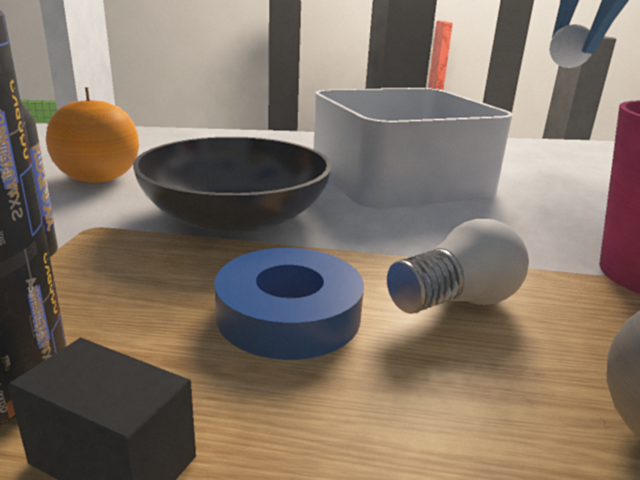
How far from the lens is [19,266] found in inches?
6.83

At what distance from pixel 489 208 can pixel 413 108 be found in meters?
0.149

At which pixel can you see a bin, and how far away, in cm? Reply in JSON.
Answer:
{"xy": [410, 147], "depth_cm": 38.1}

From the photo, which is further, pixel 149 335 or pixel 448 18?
pixel 448 18

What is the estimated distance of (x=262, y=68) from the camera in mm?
3275

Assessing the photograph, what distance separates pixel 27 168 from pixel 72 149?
0.732 feet

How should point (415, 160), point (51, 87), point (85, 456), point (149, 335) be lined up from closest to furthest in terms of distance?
point (85, 456) < point (149, 335) < point (415, 160) < point (51, 87)

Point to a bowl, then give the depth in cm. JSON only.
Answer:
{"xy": [232, 175], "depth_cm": 40.4}

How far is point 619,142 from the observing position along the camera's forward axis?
28.6 centimetres

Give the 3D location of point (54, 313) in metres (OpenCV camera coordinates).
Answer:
(-0.098, 0.027, 0.198)

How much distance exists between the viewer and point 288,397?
8.15 inches

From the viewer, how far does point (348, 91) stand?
0.477 meters

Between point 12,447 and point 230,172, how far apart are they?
0.846 ft

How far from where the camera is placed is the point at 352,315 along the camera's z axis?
0.236m

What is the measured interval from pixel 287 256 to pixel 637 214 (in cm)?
18.4

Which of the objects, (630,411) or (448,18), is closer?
(630,411)

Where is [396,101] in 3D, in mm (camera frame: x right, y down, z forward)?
(71, -129, 498)

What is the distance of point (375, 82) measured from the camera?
2279mm

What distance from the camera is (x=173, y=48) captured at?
131.10 inches
